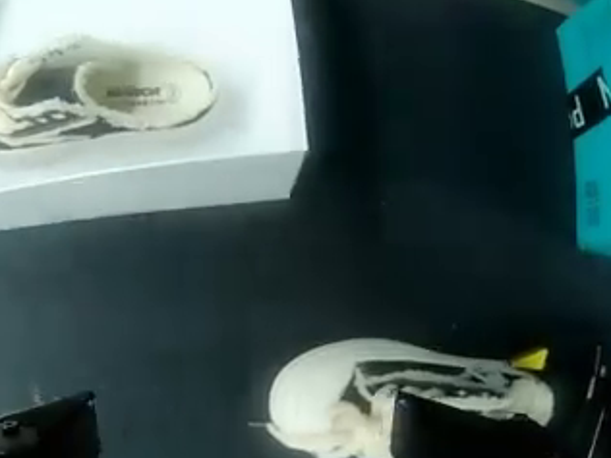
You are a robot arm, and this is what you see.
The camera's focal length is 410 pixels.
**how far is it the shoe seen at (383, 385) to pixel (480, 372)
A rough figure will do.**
~4 inches

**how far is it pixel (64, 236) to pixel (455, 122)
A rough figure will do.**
~15 inches

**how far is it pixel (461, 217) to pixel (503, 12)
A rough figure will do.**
~11 inches

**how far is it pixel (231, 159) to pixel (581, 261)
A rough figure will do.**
~16 inches

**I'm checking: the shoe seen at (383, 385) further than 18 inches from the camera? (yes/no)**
no

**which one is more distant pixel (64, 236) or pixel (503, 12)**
pixel (503, 12)

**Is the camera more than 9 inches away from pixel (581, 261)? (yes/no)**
yes

